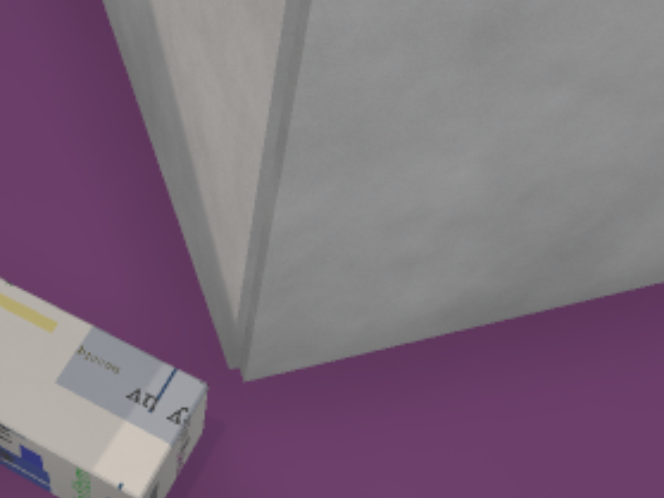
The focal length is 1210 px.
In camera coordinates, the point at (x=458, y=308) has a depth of 431 mm.
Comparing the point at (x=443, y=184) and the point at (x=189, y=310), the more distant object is the point at (x=189, y=310).
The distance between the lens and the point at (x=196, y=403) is 376 mm.
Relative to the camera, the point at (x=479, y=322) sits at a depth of 447 mm.
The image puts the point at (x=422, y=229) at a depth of 375 mm.
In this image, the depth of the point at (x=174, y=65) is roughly 401 mm.
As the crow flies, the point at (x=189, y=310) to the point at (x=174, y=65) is 90 mm.
